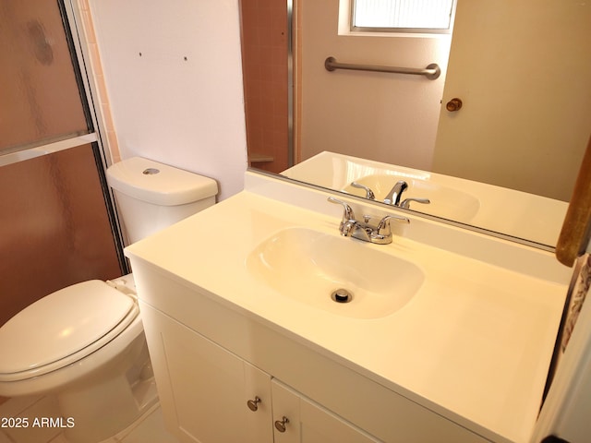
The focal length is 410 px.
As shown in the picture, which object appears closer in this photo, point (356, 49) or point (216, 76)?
point (356, 49)

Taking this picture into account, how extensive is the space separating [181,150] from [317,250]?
71 centimetres

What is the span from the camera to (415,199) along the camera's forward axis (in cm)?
104

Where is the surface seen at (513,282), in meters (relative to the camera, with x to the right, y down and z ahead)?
(0.46, 0.13, 0.87)

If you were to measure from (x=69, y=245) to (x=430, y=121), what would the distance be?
5.06 feet

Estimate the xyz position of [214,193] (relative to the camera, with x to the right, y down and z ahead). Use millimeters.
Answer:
(-282, -98, 1432)

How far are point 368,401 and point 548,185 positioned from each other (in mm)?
589

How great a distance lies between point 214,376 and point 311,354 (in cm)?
37

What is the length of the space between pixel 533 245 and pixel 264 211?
2.22ft

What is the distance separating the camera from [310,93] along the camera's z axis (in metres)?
1.11

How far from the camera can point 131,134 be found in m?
1.63

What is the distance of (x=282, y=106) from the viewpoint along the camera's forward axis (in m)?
1.18

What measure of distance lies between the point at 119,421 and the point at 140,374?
7.4 inches

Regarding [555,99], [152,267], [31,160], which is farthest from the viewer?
[31,160]

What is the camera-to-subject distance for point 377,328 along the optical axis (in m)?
0.75

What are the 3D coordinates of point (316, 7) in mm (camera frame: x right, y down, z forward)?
(52, -534, 1023)

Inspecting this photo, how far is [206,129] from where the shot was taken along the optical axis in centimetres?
138

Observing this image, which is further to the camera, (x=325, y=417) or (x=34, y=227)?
(x=34, y=227)

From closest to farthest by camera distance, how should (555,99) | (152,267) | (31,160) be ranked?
(555,99) → (152,267) → (31,160)

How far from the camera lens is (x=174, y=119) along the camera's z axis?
4.76 ft

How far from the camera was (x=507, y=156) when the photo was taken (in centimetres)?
90

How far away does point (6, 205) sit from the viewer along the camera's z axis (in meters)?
1.50

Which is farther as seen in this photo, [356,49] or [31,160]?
[31,160]
